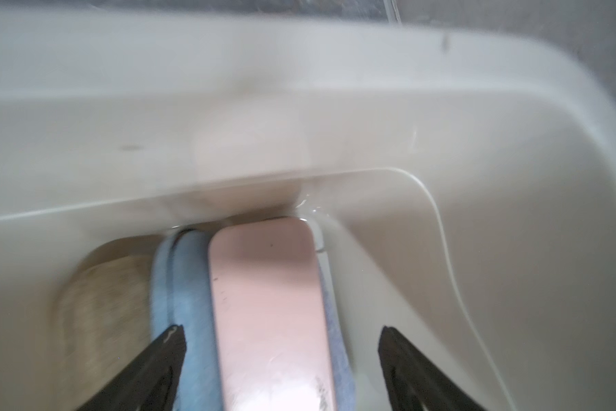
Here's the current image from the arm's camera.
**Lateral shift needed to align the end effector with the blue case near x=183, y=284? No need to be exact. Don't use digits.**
Left by fifty-nine millimetres

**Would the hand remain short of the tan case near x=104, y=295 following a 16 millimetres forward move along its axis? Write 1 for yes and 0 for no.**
1

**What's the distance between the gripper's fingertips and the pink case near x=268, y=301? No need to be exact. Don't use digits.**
Forty-five millimetres

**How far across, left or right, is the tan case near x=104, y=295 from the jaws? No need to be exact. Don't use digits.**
Left by one hundred millimetres

